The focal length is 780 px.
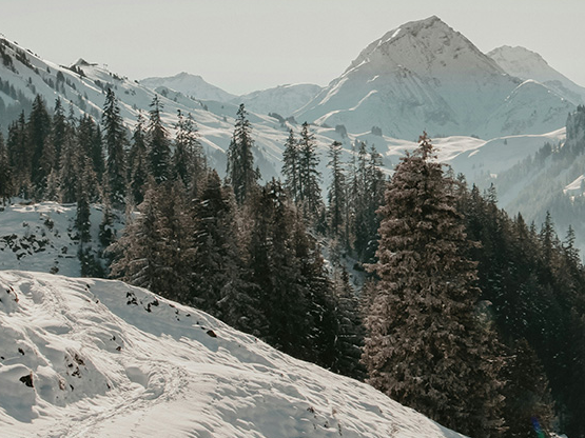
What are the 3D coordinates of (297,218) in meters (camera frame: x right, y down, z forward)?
(0.46, -0.04, 50.36)

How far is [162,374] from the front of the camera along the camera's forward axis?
1951 cm

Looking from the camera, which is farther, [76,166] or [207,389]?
[76,166]

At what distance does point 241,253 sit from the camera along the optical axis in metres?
43.8

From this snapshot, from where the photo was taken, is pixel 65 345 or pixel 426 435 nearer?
pixel 65 345

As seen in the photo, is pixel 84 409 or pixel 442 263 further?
pixel 442 263

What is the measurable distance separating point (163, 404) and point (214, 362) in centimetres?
492

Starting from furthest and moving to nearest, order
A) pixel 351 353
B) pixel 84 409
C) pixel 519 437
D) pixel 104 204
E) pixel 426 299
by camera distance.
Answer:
pixel 104 204
pixel 351 353
pixel 519 437
pixel 426 299
pixel 84 409

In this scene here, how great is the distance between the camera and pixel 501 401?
2889cm

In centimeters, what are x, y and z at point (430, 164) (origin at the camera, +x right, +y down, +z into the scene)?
(522, -203, 2885)

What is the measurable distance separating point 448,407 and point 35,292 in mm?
14371

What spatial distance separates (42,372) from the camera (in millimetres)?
16658

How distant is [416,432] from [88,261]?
48.8 meters

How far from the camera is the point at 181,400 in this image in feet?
58.7

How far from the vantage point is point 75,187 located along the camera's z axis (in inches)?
3124

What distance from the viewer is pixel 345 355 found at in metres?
47.6

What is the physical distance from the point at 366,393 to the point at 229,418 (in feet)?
21.8

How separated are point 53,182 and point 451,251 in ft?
207

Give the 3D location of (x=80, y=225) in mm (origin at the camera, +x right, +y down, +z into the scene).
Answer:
(-17509, 490, 69214)

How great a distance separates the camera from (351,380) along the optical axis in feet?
80.6

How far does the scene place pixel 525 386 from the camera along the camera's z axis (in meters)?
44.2

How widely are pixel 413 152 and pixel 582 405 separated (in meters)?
56.4

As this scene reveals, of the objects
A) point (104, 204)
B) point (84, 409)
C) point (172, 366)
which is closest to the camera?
point (84, 409)
